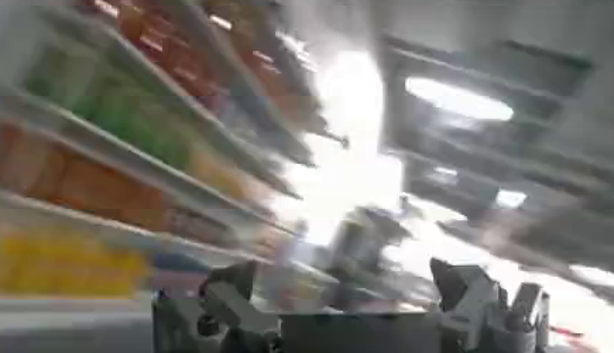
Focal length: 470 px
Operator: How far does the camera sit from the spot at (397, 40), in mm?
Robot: Roughly 6985 mm
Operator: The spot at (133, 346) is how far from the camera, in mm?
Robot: Roughly 2000 mm
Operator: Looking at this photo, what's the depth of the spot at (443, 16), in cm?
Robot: Roughly 582.4 cm
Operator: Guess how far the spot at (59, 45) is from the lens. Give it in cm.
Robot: Roughly 154.1 cm
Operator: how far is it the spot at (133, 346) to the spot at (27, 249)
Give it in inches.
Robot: Roughly 25.2 in
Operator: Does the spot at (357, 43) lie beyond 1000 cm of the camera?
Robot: No
